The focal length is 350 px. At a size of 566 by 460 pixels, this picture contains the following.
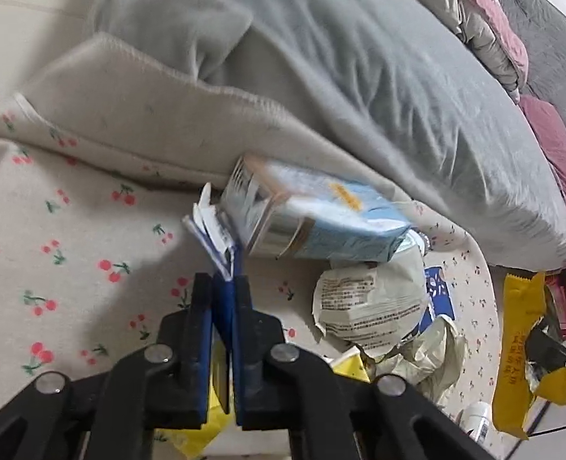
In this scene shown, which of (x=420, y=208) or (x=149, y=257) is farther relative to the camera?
(x=420, y=208)

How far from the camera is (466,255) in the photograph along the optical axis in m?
0.42

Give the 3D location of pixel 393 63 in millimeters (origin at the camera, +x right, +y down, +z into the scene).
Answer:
(85, -117, 224)

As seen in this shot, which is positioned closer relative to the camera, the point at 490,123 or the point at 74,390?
the point at 74,390

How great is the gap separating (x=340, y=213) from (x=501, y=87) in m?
1.36

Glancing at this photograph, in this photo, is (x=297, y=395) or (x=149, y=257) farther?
(x=149, y=257)

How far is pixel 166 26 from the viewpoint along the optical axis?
13.1 cm

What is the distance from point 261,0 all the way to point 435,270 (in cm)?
28.3

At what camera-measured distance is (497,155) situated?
443 millimetres

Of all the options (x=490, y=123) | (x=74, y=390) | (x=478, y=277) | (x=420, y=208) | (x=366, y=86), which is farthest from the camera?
(x=490, y=123)

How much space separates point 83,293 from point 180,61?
4.98 inches

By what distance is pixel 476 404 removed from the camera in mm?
303

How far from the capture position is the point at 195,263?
0.20 meters

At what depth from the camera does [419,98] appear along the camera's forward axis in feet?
0.84

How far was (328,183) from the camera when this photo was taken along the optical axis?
21.1 centimetres

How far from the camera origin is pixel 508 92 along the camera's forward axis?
48.17 inches

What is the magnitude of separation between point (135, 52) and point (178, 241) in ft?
0.37

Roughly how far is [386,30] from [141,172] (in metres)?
0.27

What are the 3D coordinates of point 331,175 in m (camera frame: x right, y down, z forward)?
(0.033, -0.035, 0.226)

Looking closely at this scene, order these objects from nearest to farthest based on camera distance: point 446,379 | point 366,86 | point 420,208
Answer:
1. point 366,86
2. point 446,379
3. point 420,208

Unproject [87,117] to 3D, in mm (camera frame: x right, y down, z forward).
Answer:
(-98, -57, 149)

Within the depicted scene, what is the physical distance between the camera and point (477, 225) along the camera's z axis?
0.47 m

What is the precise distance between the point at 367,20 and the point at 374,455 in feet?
0.89
